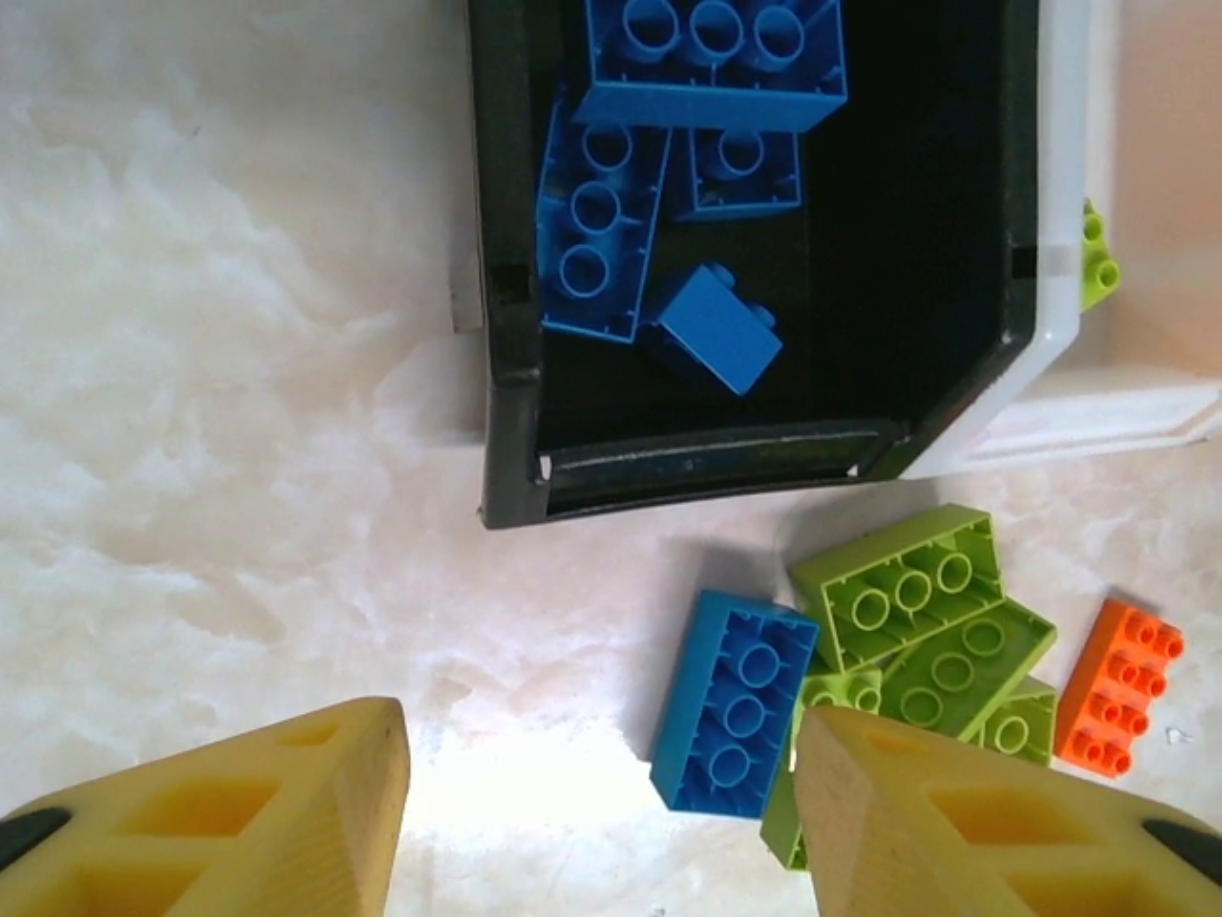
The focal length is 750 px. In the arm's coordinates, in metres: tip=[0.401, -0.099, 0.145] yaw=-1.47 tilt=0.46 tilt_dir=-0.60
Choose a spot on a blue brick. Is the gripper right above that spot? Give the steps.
Blue brick: pixel (600, 182)
Where the gripper would land: (466, 538)
Gap right in the picture ≈ 0.031 m
Gap up in the picture ≈ 0.094 m
Picture right, in the arm's axes = (cos(yaw), sin(yaw)) = (cos(-1.47), sin(-1.47)) = (0.101, -0.995)
Picture up, in the arm's axes = (-sin(yaw), cos(yaw)) = (0.995, 0.101)
Move = gap right × picture right + gap up × picture up = 0.031 × (0.101, -0.995) + 0.094 × (0.995, 0.101) = (0.097, -0.021) m
Goal = tip + move = (0.401, -0.099) + (0.097, -0.021) = (0.498, -0.120) m
Distance to move = √(0.097² + (-0.021)²) = 0.099 m
Lined up (within 0.02 m)? 0.099 ≥ 0.02, so no
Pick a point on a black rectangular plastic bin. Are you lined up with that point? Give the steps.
Black rectangular plastic bin: pixel (898, 285)
Where the gripper would land: (466, 538)
Gap right in the picture ≈ 0.105 m
Gap up in the picture ≈ 0.070 m
Picture right, in the arm's axes = (cos(yaw), sin(yaw)) = (cos(-1.47), sin(-1.47)) = (0.101, -0.995)
Picture up, in the arm's axes = (-sin(yaw), cos(yaw)) = (0.995, 0.101)
Move = gap right × picture right + gap up × picture up = 0.105 × (0.101, -0.995) + 0.070 × (0.995, 0.101) = (0.080, -0.097) m
Goal = tip + move = (0.401, -0.099) + (0.080, -0.097) = (0.481, -0.196) m
Distance to move = √(0.080² + (-0.097)²) = 0.126 m
Lined up (within 0.02 m)? 0.126 ≥ 0.02, so no
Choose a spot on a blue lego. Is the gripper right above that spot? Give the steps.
Blue lego: pixel (722, 734)
Where the gripper would land: (466, 538)
Gap right in the picture ≈ 0.073 m
Gap up in the picture ≈ -0.061 m
Picture right, in the arm's axes = (cos(yaw), sin(yaw)) = (cos(-1.47), sin(-1.47)) = (0.101, -0.995)
Picture up, in the arm's axes = (-sin(yaw), cos(yaw)) = (0.995, 0.101)
Move = gap right × picture right + gap up × picture up = 0.073 × (0.101, -0.995) + (-0.061) × (0.995, 0.101) = (-0.053, -0.079) m
Goal = tip + move = (0.401, -0.099) + (-0.053, -0.079) = (0.348, -0.178) m
Distance to move = √((-0.053)² + (-0.079)²) = 0.095 m
Lined up (within 0.02 m)? 0.095 ≥ 0.02, so no
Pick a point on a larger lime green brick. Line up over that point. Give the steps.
Larger lime green brick: pixel (902, 583)
Where the gripper would land: (466, 538)
Gap right in the picture ≈ 0.132 m
Gap up in the picture ≈ -0.017 m
Picture right, in the arm's axes = (cos(yaw), sin(yaw)) = (cos(-1.47), sin(-1.47)) = (0.101, -0.995)
Picture up, in the arm's axes = (-sin(yaw), cos(yaw)) = (0.995, 0.101)
Move = gap right × picture right + gap up × picture up = 0.132 × (0.101, -0.995) + (-0.017) × (0.995, 0.101) = (-0.004, -0.133) m
Goal = tip + move = (0.401, -0.099) + (-0.004, -0.133) = (0.397, -0.232) m
Distance to move = √((-0.004)² + (-0.133)²) = 0.133 m
Already lined up (within 0.02 m)? 0.133 ≥ 0.02, so no
